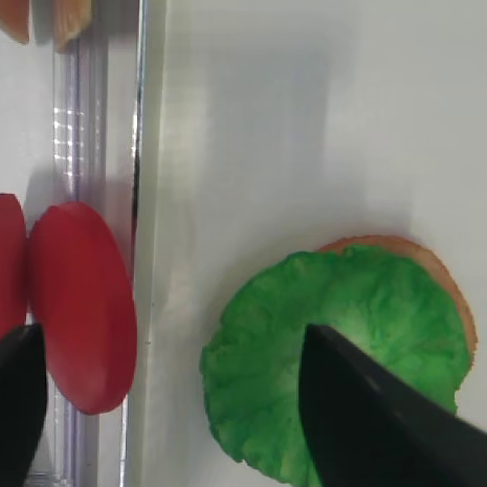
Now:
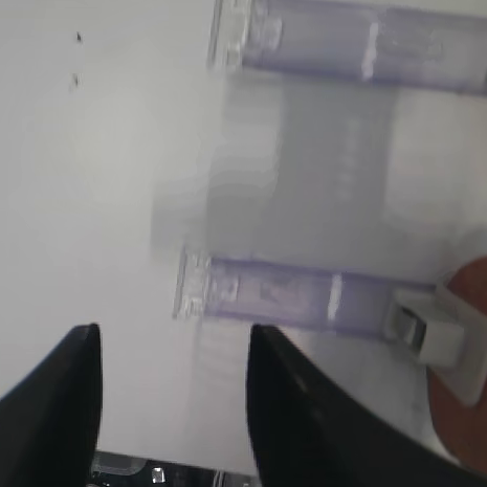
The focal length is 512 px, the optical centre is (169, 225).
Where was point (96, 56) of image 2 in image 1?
out of view
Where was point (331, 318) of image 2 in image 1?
out of view
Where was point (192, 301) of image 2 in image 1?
out of view
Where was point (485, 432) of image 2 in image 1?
out of view
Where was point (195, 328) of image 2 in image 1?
out of view
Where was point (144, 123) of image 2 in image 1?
out of view
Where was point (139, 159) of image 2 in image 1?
out of view
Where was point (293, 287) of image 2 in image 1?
out of view
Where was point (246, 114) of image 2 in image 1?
out of view
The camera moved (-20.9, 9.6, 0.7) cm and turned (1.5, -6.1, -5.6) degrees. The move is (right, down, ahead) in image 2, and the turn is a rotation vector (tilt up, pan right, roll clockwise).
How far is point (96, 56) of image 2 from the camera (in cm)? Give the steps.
Match in image 1: out of view, so can't triangulate
Depth ≈ 24.4 cm
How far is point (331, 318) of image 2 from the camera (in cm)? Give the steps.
Match in image 1: out of view, so can't triangulate
Depth ≈ 26.4 cm
